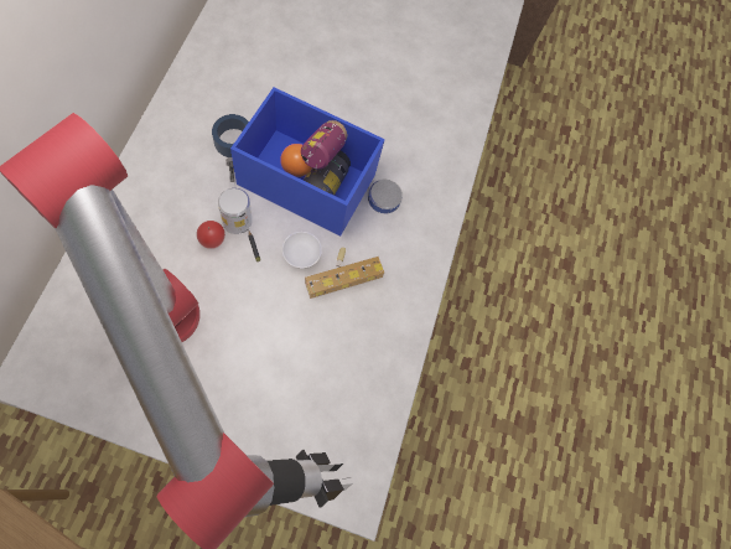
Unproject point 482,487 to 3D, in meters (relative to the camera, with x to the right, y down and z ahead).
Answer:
(0.364, 0.668, 1.872)

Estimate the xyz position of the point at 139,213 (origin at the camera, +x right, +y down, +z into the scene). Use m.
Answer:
(-0.562, -0.151, 1.392)

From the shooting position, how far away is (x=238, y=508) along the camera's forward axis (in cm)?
76.6

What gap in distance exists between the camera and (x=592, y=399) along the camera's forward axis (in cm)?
201.8

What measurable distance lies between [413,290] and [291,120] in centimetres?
52.6

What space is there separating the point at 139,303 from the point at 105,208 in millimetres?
131

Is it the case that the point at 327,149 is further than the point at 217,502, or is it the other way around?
the point at 327,149

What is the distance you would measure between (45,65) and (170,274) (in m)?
0.491

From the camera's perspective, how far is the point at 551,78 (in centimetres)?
248.1

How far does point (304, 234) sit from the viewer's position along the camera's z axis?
1.411 meters

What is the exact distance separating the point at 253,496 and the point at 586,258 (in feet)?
5.767

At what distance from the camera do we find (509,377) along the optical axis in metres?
2.007

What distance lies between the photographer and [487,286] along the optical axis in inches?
83.15

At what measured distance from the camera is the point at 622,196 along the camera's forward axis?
91.19 inches

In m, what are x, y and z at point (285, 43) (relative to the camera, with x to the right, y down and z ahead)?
(-0.231, -0.663, 1.626)

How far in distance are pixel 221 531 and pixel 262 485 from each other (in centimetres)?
7.6

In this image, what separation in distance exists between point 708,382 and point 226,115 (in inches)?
72.15

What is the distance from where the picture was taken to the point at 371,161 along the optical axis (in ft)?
4.357

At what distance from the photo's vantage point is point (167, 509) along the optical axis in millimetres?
740
